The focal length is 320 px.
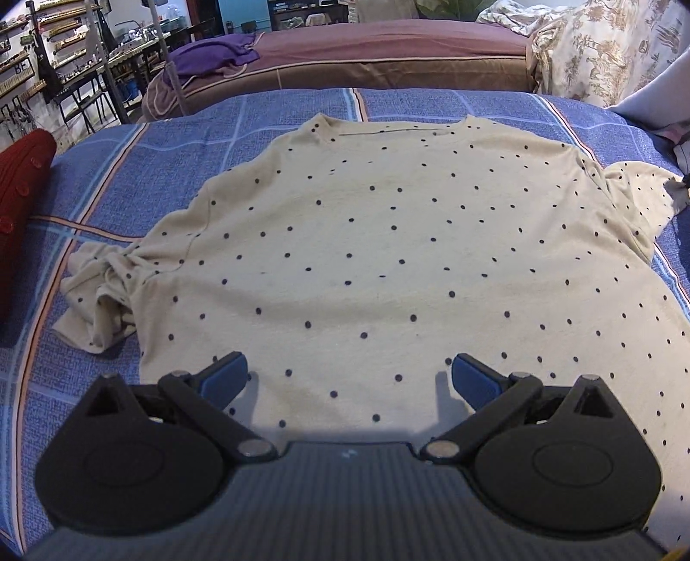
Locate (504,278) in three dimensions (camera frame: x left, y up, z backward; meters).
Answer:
(-0.105, 0.001, -0.198)

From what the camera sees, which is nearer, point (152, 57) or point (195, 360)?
point (195, 360)

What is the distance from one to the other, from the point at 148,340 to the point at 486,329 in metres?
0.218

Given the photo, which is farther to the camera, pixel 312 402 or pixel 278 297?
pixel 278 297

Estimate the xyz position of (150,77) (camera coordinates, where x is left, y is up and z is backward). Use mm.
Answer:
(1967, 2002, -2260)

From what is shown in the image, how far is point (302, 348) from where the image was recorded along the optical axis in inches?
7.19

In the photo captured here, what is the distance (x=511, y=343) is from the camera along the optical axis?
177mm

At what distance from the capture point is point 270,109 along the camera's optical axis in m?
0.379

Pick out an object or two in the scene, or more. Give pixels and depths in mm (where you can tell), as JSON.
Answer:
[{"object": "blue striped bedcover", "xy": [142, 172], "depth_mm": 306}, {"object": "red knit cushion", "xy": [22, 207]}, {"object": "purple cloth", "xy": [216, 56], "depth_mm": 637}, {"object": "brown mattress", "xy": [366, 56], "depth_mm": 684}]

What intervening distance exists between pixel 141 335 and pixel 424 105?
40.2 centimetres

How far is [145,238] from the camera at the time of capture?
0.229m

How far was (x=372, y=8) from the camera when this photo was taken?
172.2 centimetres

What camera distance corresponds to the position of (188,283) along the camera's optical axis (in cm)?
20.7

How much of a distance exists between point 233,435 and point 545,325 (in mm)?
197

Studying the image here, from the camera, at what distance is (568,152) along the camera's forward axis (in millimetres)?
289

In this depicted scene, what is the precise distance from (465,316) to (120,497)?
189 millimetres

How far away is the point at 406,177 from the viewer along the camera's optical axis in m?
0.267

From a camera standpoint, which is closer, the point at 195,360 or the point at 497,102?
the point at 195,360
